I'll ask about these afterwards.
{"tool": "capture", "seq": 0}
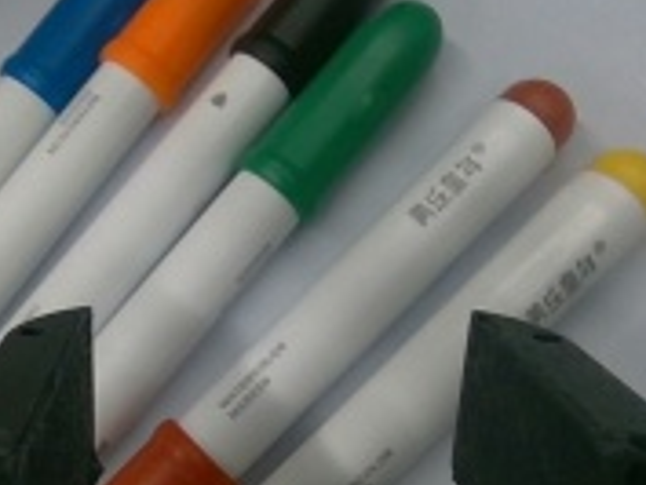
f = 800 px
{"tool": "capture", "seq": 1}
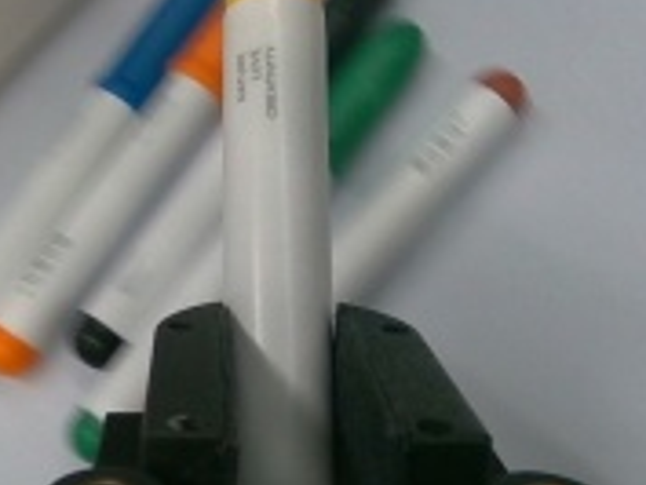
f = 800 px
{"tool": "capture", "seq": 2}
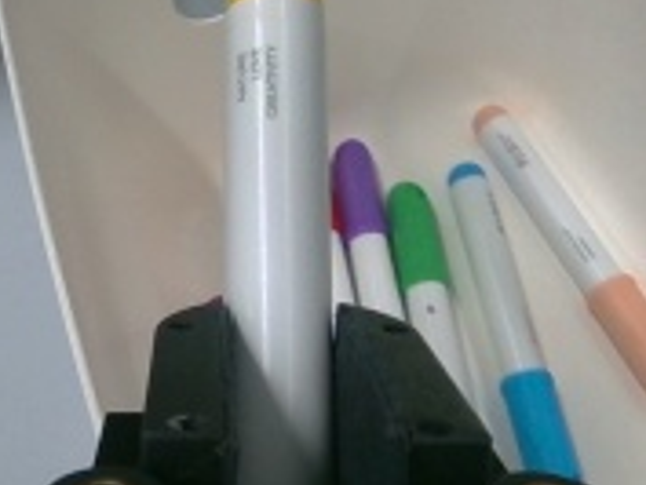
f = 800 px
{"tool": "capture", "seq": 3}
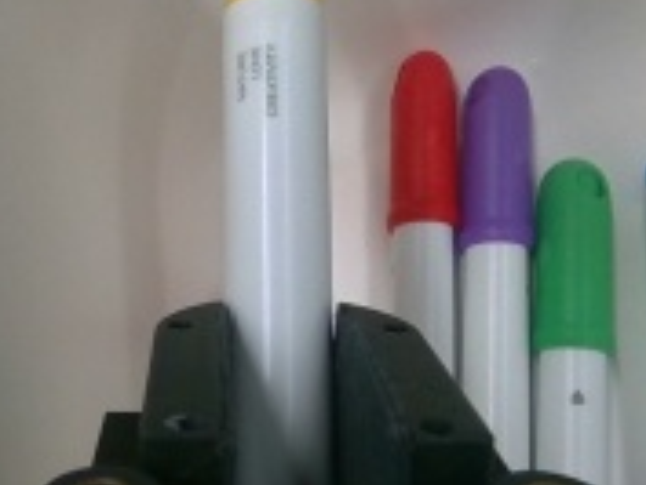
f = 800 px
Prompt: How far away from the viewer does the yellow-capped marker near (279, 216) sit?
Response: Around 0.108 m.

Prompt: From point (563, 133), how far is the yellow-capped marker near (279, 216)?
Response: Around 0.122 m.

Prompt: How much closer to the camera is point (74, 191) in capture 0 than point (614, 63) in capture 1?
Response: 0.072 m.

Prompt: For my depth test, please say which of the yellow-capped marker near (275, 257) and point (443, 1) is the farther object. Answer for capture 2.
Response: Point (443, 1).

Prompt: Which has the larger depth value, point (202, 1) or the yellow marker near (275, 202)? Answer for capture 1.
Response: Point (202, 1).

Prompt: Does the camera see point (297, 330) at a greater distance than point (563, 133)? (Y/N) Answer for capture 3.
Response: N.

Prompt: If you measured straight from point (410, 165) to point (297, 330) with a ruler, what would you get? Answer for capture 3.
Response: Around 0.103 m.

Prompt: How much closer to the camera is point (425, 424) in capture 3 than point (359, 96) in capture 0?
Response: 0.075 m.

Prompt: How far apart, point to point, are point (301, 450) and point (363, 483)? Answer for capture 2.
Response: Around 0.011 m.

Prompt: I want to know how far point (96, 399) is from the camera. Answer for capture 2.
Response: Around 0.144 m.

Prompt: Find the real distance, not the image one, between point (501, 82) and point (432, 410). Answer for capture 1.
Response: Around 0.144 m.

